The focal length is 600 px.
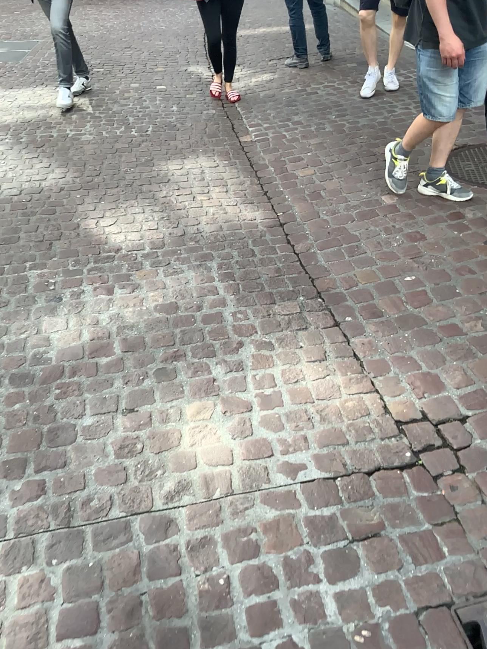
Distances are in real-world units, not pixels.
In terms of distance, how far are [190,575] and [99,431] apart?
1.96 feet

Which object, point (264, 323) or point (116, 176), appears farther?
point (116, 176)

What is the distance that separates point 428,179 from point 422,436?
6.05 feet

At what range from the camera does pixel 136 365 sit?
2.20m

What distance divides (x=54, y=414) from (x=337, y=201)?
6.35 feet

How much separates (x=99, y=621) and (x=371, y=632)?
0.64 metres

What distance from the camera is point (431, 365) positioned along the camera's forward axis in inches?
84.5

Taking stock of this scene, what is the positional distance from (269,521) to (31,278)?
5.40 ft

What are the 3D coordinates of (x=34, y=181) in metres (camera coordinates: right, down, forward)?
(-1.26, -0.86, 3.60)

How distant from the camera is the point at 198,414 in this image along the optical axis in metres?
2.00

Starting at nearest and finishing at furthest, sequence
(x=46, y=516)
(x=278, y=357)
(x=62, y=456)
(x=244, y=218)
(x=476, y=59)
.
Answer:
(x=46, y=516) → (x=62, y=456) → (x=278, y=357) → (x=476, y=59) → (x=244, y=218)

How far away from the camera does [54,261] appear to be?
2.82 m

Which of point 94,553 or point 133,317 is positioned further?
point 133,317

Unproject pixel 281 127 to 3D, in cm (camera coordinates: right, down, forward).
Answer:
(27, -142, 431)

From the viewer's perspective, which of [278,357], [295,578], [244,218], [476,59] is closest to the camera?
[295,578]

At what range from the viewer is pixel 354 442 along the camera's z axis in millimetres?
1889

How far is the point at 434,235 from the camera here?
2843 mm

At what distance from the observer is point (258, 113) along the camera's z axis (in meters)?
4.64

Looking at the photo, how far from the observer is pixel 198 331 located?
2363 mm

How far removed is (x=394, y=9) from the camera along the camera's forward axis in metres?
2.72

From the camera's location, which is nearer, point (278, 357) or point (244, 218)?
point (278, 357)

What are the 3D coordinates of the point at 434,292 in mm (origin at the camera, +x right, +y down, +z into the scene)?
(783, -132, 2484)

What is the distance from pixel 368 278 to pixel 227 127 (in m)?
2.25
